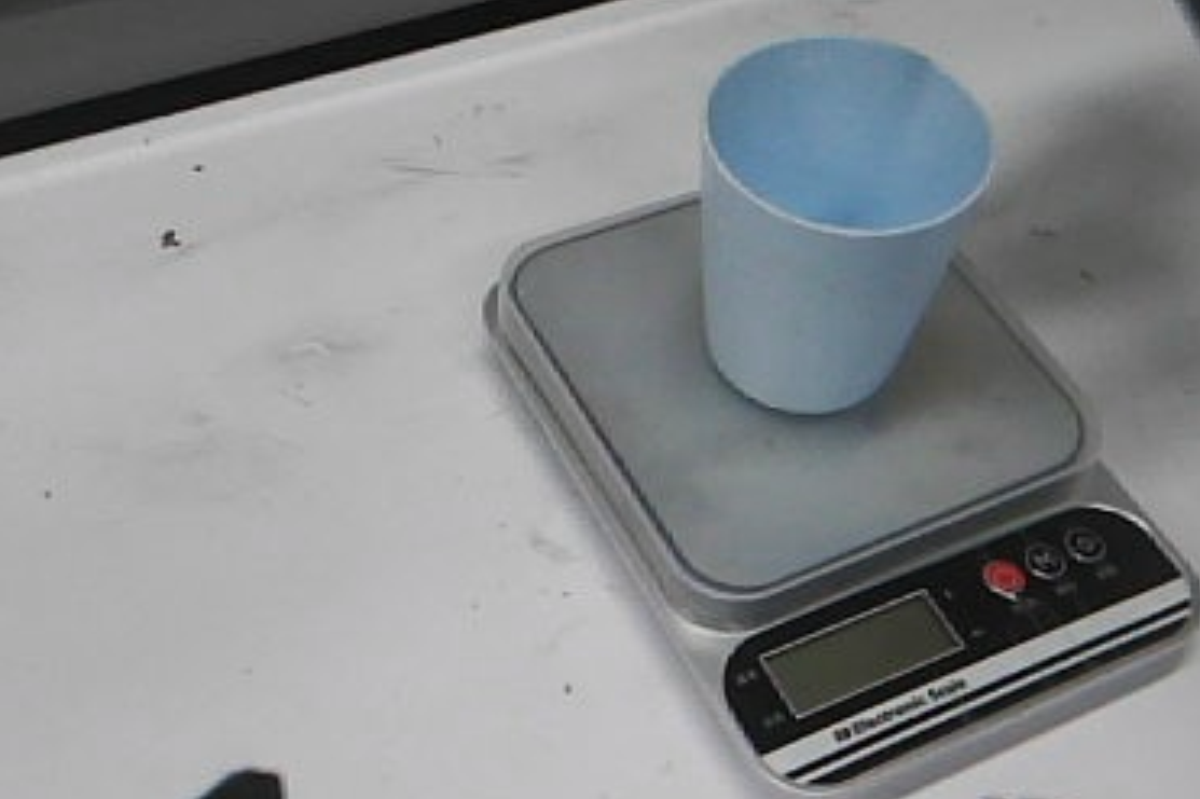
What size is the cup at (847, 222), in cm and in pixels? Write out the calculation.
Real size: about 9.9 cm
Edges: (847, 37), (847, 405)
Size in pixels = 405 - 37 = 368 px
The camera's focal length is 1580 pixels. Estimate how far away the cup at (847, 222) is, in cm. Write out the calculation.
Distance from the camera = focal length * real size / size in pixels = 1580 * 9.9 / 368 = 42.5 cm
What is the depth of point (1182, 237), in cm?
57.4
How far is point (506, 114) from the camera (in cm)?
58.3
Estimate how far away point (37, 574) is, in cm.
44.8
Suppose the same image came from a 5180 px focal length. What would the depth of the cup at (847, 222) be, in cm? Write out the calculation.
Distance from the camera = focal length * real size / size in pixels = 5180 * 9.9 / 368 = 139.4 cm
